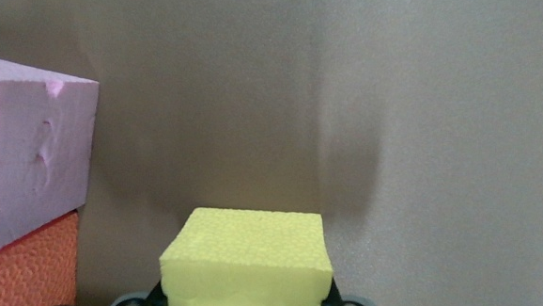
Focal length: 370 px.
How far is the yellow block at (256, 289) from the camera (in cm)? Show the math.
True span ≈ 5.5 cm
Endpoints: (162, 289), (329, 289)
Span in pixels = 329 - 162 = 167 px
Depth = focal length * true span / span in pixels = 370 * 5.5 / 167 = 12.2 cm
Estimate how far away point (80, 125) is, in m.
0.165
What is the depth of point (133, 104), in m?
0.173
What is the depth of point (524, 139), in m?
0.162
